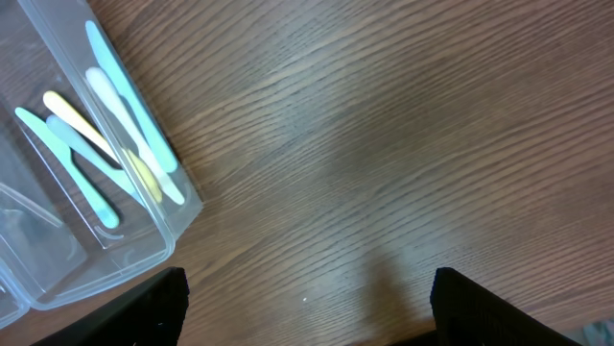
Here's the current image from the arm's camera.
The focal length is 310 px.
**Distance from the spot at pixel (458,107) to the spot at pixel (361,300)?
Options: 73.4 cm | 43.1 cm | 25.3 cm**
25.3 cm

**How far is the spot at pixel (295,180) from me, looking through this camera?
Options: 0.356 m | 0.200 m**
0.356 m

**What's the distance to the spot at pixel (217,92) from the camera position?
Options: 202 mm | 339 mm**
339 mm

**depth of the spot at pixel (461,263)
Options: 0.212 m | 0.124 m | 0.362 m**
0.362 m

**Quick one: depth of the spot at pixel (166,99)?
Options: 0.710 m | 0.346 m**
0.346 m

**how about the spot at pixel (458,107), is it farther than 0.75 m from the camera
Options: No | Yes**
No

